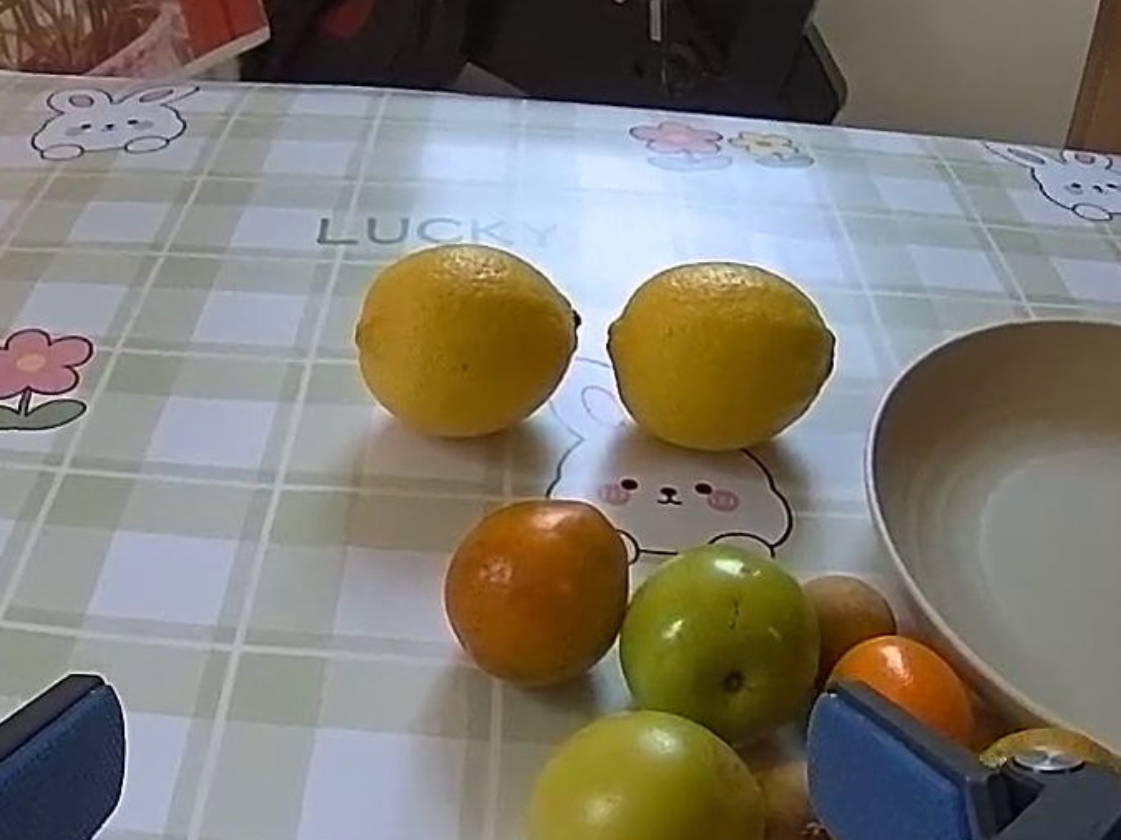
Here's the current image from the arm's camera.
Prompt: If the arm picks up the yellow-green fruit seen at (465, 334) and sets it down on the green apple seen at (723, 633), is its sideways motion in the image rightward?
Response: yes

Prompt: Suppose the green apple and the yellow-green fruit seen at (465, 334) switched positions. On which side of the green apple would the yellow-green fruit seen at (465, 334) then be, left or right?
Response: right

Prompt: If you scatter-plot the objects' pixel coordinates on matplotlib's default y-up axes without inverting them, which of the yellow-green fruit seen at (465, 334) or the green apple is plotted lower?
Response: the yellow-green fruit

Prompt: If you slide a sheet of paper up over the printed photo from its bottom edge, which of the yellow-green fruit seen at (465, 334) or the green apple gets hidden first?
Response: the green apple

